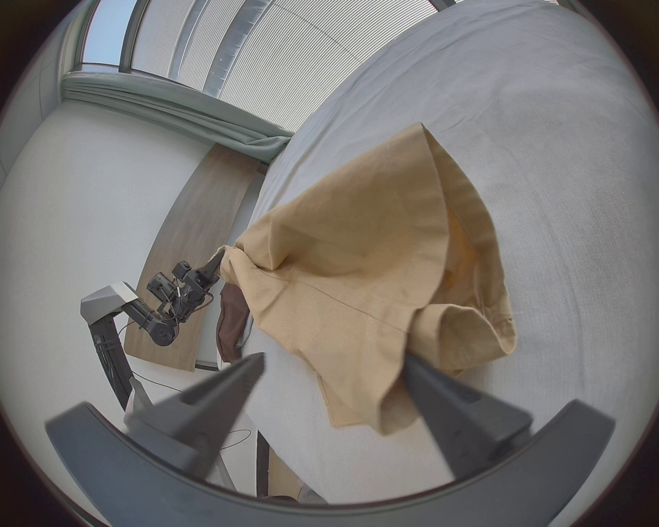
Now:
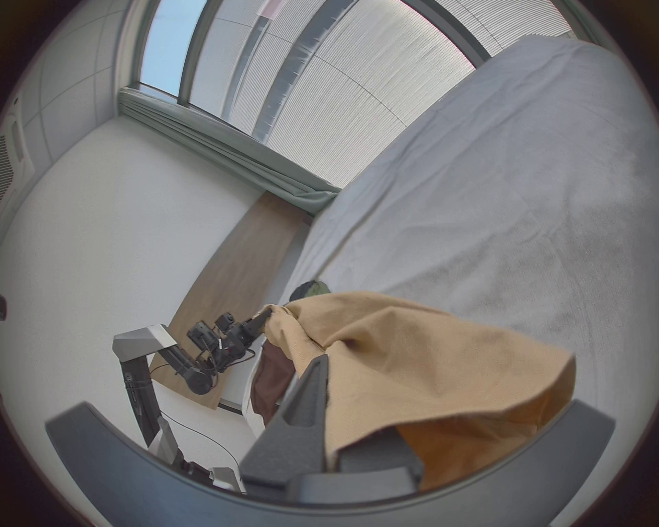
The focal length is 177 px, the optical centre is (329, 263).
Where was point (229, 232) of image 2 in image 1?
[181, 191]
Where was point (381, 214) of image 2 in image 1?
[323, 143]
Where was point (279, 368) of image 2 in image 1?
[235, 309]
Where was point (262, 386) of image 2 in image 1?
[224, 332]
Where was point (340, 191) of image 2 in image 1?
[293, 135]
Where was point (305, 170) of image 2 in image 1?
[255, 116]
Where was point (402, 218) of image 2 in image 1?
[340, 140]
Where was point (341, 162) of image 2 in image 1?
[293, 105]
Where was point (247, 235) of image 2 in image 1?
[199, 191]
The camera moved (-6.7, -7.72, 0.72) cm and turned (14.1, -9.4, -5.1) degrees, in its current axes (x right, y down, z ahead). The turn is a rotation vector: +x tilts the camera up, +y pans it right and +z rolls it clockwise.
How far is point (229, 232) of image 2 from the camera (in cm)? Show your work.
Match in image 1: (181, 191)
Lens distortion: too large to triangulate
Depth ≈ 110.7 cm
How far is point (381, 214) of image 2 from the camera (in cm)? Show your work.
Match in image 1: (323, 143)
Lens distortion: too large to triangulate
Depth ≈ 52.4 cm
